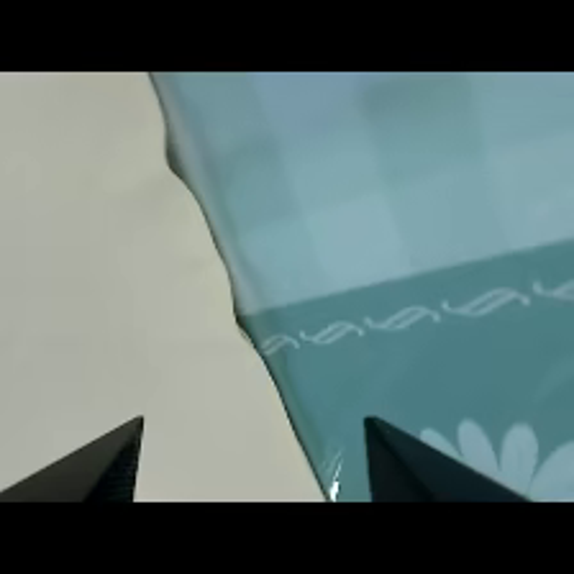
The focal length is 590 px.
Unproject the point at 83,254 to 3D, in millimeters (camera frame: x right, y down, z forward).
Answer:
(-100, -39, 354)

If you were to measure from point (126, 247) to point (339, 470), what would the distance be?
0.17m

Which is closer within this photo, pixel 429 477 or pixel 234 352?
pixel 429 477

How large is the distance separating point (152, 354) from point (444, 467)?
9.28 inches

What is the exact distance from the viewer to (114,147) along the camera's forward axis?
0.31 m

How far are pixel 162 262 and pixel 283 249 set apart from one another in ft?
0.25

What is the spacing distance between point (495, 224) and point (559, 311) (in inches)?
1.69

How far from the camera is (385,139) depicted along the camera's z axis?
0.790 feet

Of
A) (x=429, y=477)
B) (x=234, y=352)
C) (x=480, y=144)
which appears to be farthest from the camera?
(x=234, y=352)

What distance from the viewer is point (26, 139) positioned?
333 mm

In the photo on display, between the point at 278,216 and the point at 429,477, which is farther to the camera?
the point at 278,216

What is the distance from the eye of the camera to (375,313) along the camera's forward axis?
10.73 inches

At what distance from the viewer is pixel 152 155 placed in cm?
29.9

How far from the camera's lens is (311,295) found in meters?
0.29

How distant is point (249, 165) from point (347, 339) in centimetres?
9.6

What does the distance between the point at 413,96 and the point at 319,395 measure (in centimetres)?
15.3

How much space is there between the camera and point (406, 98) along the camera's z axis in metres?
0.23

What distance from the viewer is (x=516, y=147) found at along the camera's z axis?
0.717ft

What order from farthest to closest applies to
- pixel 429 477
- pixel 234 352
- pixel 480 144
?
1. pixel 234 352
2. pixel 480 144
3. pixel 429 477

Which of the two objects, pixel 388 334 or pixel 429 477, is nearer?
pixel 429 477

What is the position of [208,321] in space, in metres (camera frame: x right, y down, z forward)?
(-0.022, 0.001, 0.326)

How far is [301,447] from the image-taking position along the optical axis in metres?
0.33

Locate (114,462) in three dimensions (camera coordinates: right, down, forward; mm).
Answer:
(-37, 40, 162)
